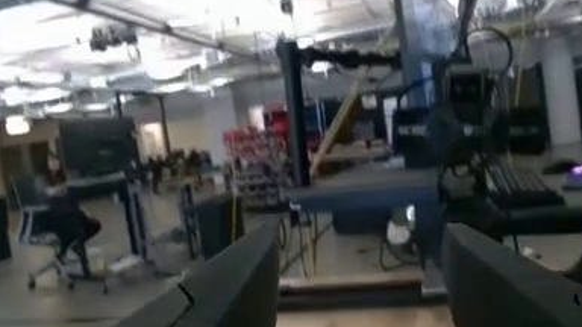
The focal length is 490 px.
**Need the camera-distance difference: pixel (21, 127) minus pixel (178, 199). (Unit: feet) Reply in plain English.**
Around 2.1 feet deeper.

**Need the camera-distance difference: pixel (252, 93) minus pixel (93, 214). (Unit: feet) Reply in plain English.**
Around 2.9 feet deeper.

**Need the camera-distance difference: pixel (75, 46) minus pixel (71, 149). (Unit: feet) Reply in plain English.**
Around 3.8 feet deeper.

**Range to pixel (5, 205)? (Unit: feet) Reply in plain English.**
Approximately 14.9 feet.

**How far is pixel (71, 149) located from pixel (252, 93)? (Unit: feet) Reply in plain English.**
Best guess: 5.8 feet.

